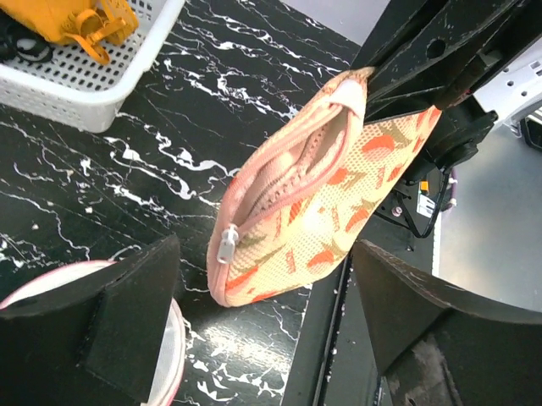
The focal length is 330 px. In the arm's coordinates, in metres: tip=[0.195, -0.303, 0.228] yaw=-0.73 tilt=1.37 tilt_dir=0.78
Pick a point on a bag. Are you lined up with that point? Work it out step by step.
Bag: pixel (311, 183)
Where the gripper would land, going straight down: (246, 273)
Error right in the picture ≈ 0.012 m
Error up in the picture ≈ 0.024 m
Picture right, in the arm's axes = (cos(yaw), sin(yaw)) = (cos(-0.73), sin(-0.73)) = (0.745, -0.667)
Picture up, in the arm's axes = (-sin(yaw), cos(yaw)) = (0.667, 0.745)
Move = error right × picture right + error up × picture up = 0.012 × (0.745, -0.667) + 0.024 × (0.667, 0.745) = (0.025, 0.010) m
New position = tip + move = (0.195, -0.303) + (0.025, 0.010) = (0.220, -0.293) m
Distance to move = √(0.025² + 0.010²) = 0.027 m
Lined up (within 0.02 m)? 0.027 ≥ 0.02, so no
